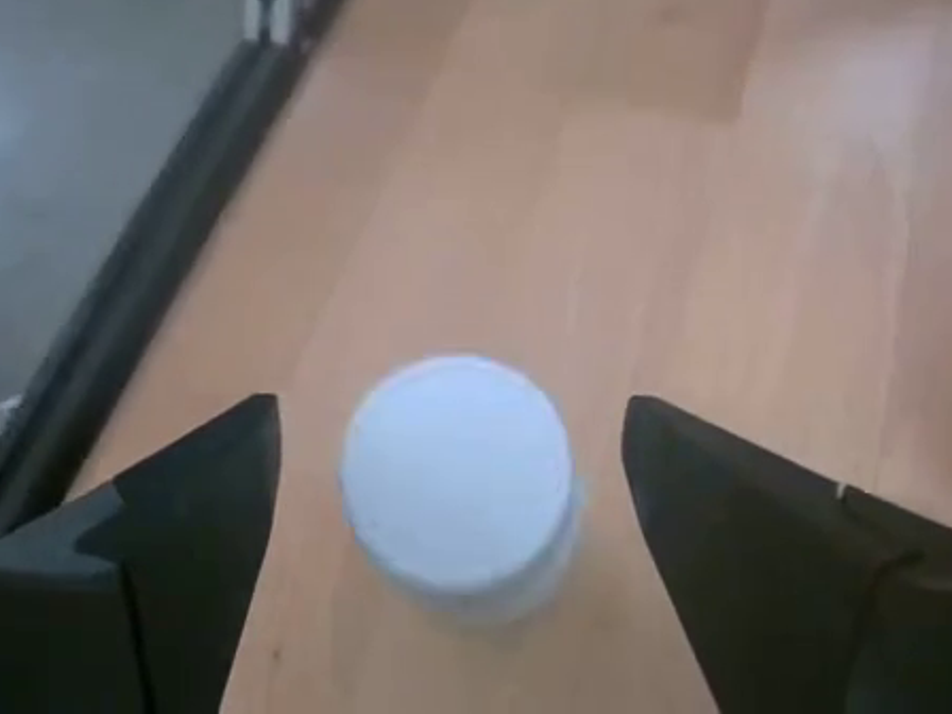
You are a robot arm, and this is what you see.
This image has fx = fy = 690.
The separation between the fingertips and the single pill bottle measures 2 centimeters.
